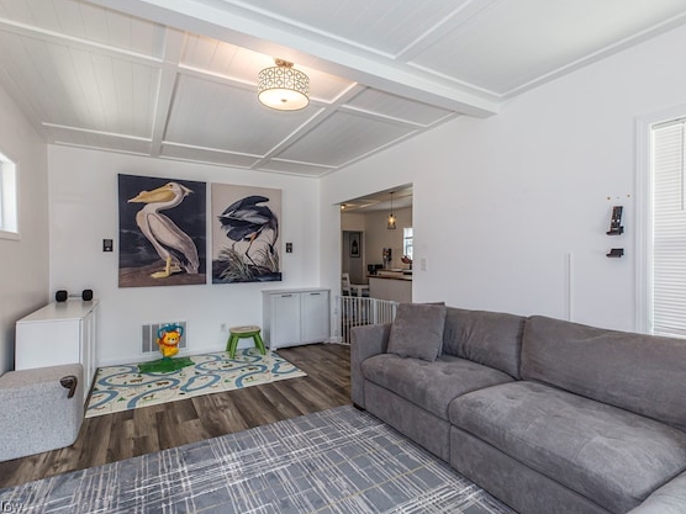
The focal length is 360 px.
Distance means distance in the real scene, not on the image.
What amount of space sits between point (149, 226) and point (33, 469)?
2.95 m

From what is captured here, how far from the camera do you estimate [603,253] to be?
7.76 ft

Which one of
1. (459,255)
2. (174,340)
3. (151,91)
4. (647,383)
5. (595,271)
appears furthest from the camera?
(174,340)

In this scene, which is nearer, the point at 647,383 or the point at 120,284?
the point at 647,383

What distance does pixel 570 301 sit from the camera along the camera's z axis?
2.54 metres

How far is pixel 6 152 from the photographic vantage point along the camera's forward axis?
286cm

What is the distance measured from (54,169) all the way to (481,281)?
4.91m

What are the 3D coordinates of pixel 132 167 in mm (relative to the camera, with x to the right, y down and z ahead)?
(-2694, -1155, 4613)

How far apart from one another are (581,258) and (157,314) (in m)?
4.78

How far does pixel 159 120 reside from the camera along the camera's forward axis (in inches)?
132

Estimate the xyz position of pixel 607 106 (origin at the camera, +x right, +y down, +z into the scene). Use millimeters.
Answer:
(1763, -1001, 2335)

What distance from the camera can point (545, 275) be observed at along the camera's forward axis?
2704mm

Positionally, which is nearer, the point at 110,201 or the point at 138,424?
the point at 138,424

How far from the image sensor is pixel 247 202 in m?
5.28

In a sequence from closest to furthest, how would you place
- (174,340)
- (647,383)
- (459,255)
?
(647,383) < (459,255) < (174,340)

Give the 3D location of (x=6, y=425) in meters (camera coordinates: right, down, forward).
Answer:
(-2.20, 1.11, 2.37)

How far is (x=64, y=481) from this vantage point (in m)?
2.16

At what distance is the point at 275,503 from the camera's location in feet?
6.36

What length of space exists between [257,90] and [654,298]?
3099mm

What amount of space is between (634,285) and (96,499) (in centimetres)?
342

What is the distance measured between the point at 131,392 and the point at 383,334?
2575 millimetres

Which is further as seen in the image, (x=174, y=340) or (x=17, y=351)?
(x=174, y=340)

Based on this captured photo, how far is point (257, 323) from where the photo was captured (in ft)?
17.8
